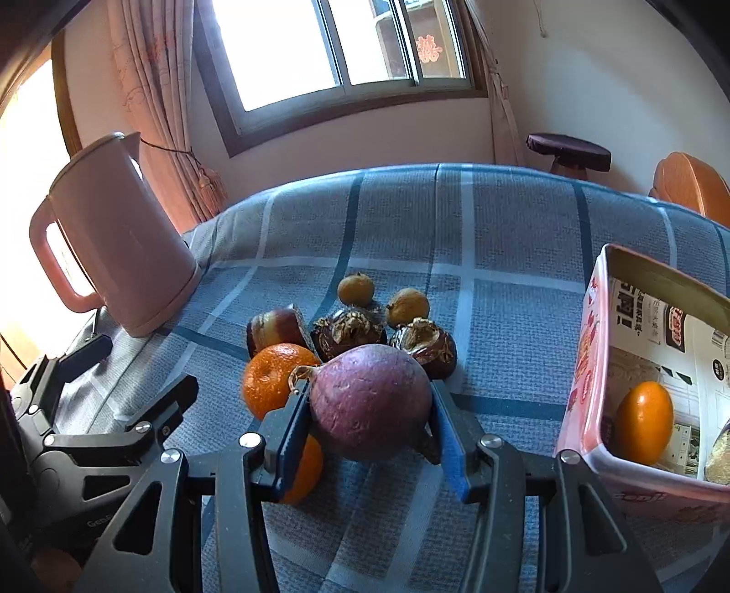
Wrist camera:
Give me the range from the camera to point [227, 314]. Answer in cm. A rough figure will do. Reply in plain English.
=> The distance from the camera to point [227, 314] is 23 cm.
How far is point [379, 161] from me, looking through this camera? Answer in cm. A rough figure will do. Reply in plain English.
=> Point [379, 161] appears at a camera distance of 123 cm.
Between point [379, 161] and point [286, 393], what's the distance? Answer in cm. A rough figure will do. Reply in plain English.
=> A straight line from point [379, 161] to point [286, 393] would be 136 cm long.
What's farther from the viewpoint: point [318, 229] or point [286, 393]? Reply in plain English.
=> Looking at point [318, 229] and point [286, 393], the one further back is point [318, 229].
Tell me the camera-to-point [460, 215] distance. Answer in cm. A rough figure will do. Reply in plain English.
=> Point [460, 215] is at a depth of 21 cm.
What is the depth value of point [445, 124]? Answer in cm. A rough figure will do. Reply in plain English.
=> The depth of point [445, 124] is 137 cm.
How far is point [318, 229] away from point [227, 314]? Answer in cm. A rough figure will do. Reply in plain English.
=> A straight line from point [318, 229] to point [227, 314] would be 12 cm long.
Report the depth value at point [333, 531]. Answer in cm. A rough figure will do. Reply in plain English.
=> From the viewpoint of this photo, point [333, 531] is 10 cm away.
